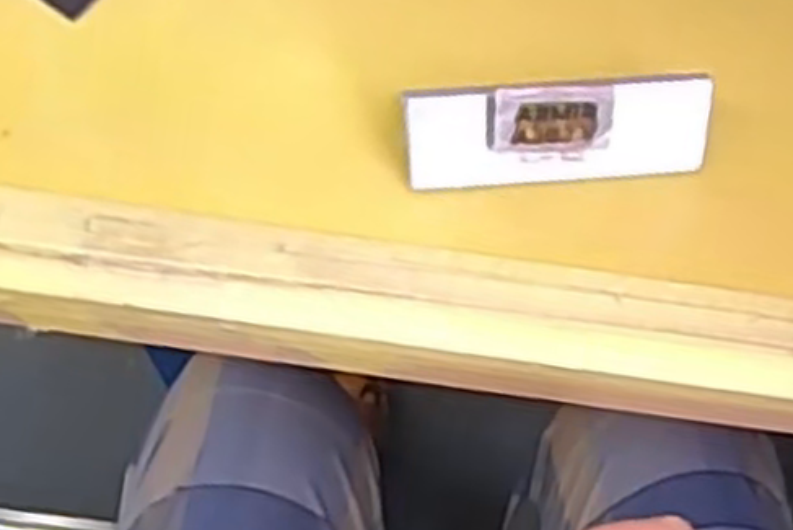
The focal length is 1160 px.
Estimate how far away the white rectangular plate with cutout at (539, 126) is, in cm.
34.3
